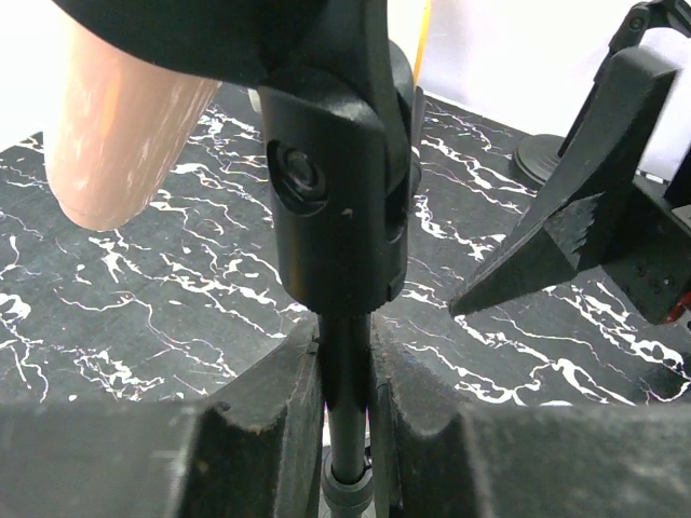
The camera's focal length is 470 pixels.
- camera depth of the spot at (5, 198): 45.9 centimeters
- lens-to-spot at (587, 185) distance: 17.4 centimeters
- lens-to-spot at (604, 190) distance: 17.9 centimeters
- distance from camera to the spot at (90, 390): 34.0 centimeters
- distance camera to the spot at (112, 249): 42.8 centimeters
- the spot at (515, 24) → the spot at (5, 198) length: 62.0 centimeters
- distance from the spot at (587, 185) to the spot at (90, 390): 34.6 centimeters
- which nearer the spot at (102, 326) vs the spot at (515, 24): The spot at (102, 326)
